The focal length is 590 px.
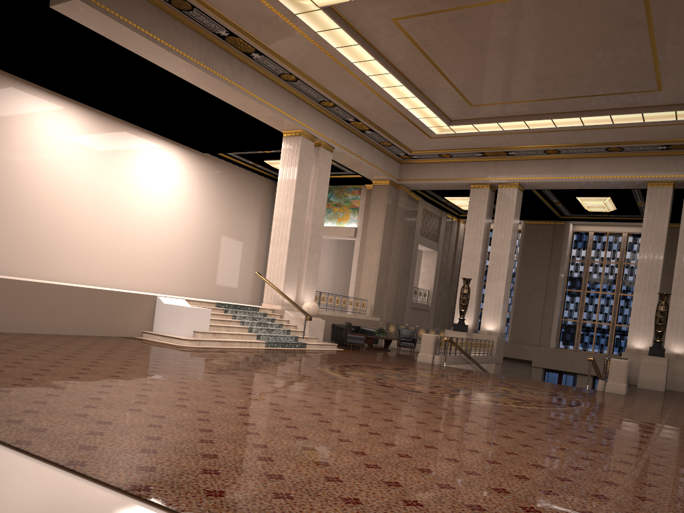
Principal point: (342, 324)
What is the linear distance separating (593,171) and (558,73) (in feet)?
19.5

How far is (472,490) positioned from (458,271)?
25958 millimetres

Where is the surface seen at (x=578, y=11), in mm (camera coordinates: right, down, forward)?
(4563, -6049, 11371)

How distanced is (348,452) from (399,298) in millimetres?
19867

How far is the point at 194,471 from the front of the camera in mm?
3624

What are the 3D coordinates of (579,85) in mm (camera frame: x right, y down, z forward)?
(5923, -5942, 14678)

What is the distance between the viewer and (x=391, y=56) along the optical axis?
14331mm

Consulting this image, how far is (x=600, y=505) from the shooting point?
399 centimetres

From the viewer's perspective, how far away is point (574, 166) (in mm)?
19458

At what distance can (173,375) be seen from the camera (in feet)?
25.3

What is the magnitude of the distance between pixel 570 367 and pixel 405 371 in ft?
49.9

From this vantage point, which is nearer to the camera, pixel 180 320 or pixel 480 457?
pixel 480 457

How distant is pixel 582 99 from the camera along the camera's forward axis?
15452 millimetres

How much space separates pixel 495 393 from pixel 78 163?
46.5ft

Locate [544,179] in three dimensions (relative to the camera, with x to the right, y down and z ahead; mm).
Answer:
(6850, -4906, 19950)

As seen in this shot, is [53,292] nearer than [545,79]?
Yes

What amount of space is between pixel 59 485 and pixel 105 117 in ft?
58.2

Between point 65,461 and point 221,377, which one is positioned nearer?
point 65,461

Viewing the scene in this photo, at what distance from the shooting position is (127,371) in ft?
24.8

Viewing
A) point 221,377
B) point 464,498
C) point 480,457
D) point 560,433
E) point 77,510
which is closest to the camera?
point 77,510

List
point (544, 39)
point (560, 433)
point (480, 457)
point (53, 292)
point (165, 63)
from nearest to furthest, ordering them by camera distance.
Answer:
point (480, 457), point (560, 433), point (53, 292), point (544, 39), point (165, 63)

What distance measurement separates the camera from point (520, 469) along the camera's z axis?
4.79 m

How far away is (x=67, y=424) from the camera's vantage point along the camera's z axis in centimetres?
442
